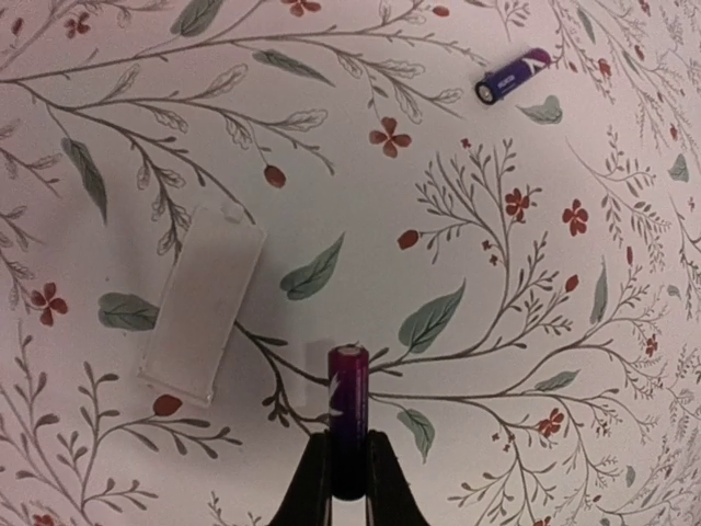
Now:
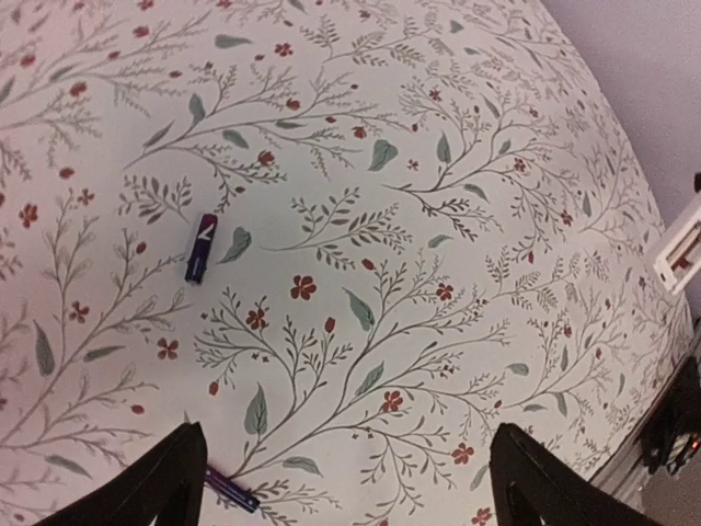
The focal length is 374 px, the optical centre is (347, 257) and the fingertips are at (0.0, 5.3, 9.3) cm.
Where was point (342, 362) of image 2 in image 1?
[553, 336]
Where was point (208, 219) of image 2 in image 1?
[542, 55]
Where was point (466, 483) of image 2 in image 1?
out of view
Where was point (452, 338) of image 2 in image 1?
[627, 400]
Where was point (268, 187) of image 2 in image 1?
[596, 93]
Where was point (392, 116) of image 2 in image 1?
[695, 148]
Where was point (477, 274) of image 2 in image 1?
[671, 354]
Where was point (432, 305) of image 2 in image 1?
[638, 349]
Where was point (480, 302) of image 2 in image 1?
[659, 383]
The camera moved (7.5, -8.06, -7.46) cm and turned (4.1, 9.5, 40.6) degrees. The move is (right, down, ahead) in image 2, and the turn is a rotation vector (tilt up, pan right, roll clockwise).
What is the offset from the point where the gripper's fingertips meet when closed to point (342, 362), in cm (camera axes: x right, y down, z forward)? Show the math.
In image 1: (553, 336)
Lens distortion: too large to triangulate
Depth ~ 23.2 cm
Right of the camera = (x - centre x) * depth / focal length = (342 - 347) * 23.2 / 374 = -0.3 cm
Down from the camera = (y - centre y) * depth / focal length = (362 - 257) * 23.2 / 374 = 6.5 cm
Offset = (right, down, depth) - fingertips = (-0.3, 6.5, 23.2) - (0.0, 5.3, 9.3) = (-0.3, 1.2, 13.9) cm
If I closed now, would that point be between the fingertips? no
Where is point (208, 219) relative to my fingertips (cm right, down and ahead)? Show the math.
In image 1: (542, 55)
Lens distortion: too large to triangulate
Depth ~ 21.9 cm
Right of the camera ~ -8.6 cm
Down from the camera ~ -2.3 cm
Offset = (right, down, depth) - fingertips = (-8.6, -2.3, 21.9) - (0.0, 5.3, 9.3) = (-8.6, -7.6, 12.6) cm
If I closed now, would that point be between the fingertips? no
